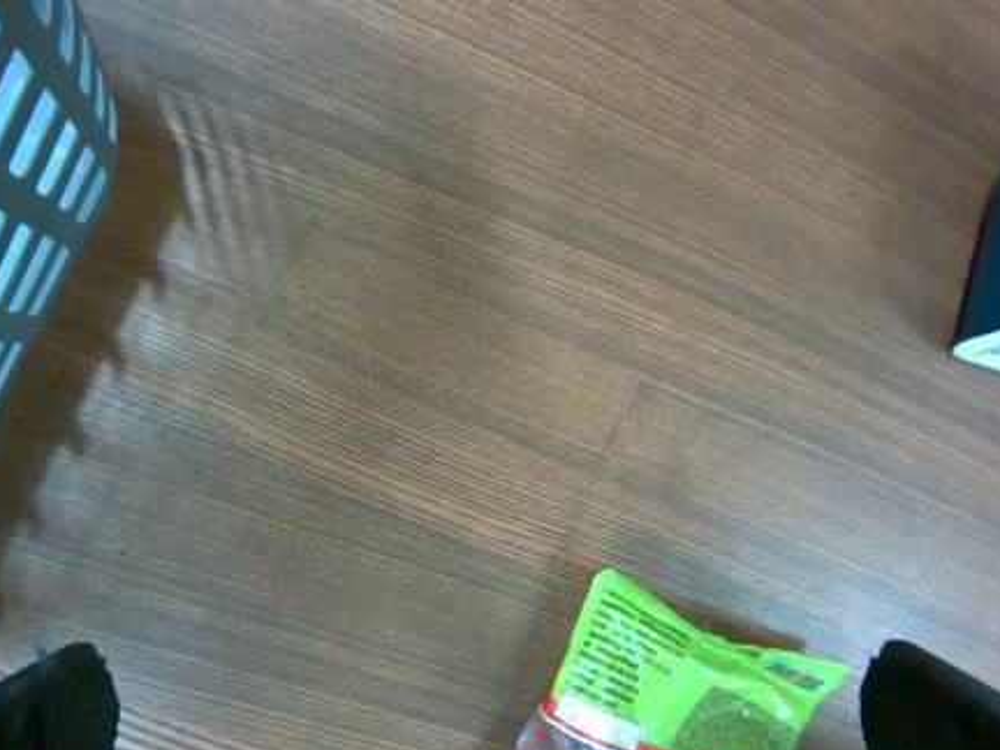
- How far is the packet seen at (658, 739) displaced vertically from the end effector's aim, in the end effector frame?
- Around 8.1 inches down, I think.
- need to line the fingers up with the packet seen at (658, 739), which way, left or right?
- My answer: right.
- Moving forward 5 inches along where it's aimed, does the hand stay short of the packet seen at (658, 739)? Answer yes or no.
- yes
